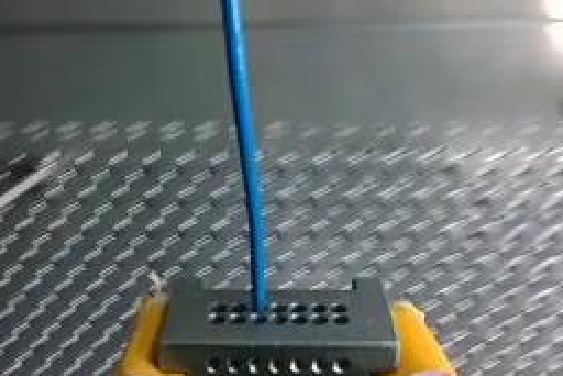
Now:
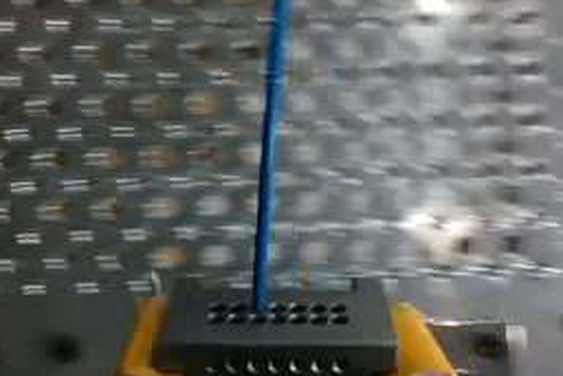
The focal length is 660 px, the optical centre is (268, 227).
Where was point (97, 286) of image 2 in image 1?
out of view
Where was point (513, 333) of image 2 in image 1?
out of view
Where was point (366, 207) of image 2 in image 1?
out of view
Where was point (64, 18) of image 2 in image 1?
out of view
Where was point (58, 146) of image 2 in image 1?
out of view
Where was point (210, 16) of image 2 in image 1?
out of view
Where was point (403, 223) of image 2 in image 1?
out of view
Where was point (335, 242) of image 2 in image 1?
out of view
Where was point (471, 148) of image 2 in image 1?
out of view
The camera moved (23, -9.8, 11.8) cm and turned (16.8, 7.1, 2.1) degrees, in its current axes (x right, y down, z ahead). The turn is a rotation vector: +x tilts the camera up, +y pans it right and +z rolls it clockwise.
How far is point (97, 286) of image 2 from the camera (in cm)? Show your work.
Same point in image 1: out of view, so can't triangulate
Depth by eye ≈ 25.9 cm
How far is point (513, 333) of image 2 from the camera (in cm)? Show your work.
Same point in image 1: out of view, so can't triangulate
Depth by eye ≈ 27.1 cm
